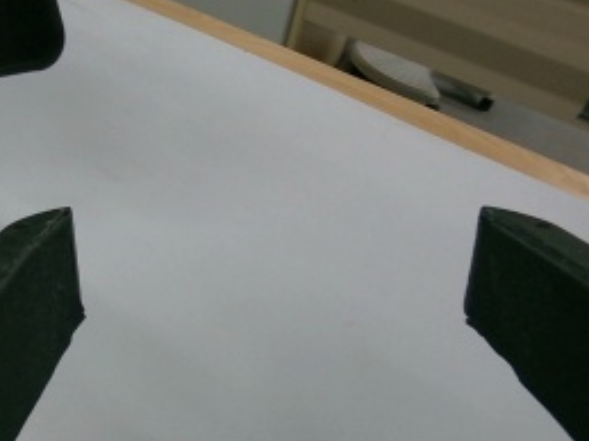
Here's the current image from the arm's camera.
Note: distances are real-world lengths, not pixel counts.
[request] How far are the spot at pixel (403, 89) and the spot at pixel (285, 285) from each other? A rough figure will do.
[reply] 173 centimeters
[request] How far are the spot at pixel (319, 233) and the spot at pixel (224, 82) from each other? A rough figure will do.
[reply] 17 centimeters
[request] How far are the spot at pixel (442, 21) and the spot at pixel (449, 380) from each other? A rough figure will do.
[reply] 129 centimeters
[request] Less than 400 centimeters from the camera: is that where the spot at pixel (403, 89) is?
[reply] yep
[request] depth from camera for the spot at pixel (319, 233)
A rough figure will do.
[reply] 27 centimeters
